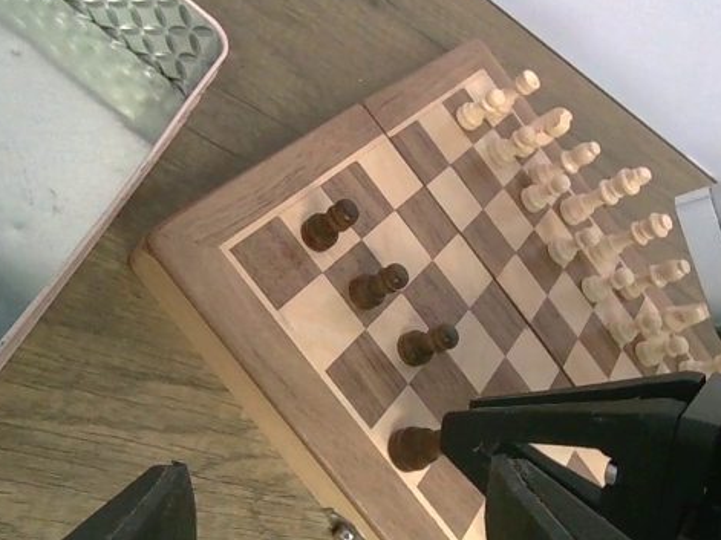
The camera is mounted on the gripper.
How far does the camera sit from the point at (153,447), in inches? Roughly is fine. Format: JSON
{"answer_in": 8}
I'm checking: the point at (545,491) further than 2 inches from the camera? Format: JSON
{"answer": true}
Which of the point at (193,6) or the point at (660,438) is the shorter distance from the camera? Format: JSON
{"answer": "point at (660,438)"}
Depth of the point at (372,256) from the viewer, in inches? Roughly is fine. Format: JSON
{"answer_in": 11}
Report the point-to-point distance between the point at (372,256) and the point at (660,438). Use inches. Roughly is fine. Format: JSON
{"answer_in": 6}
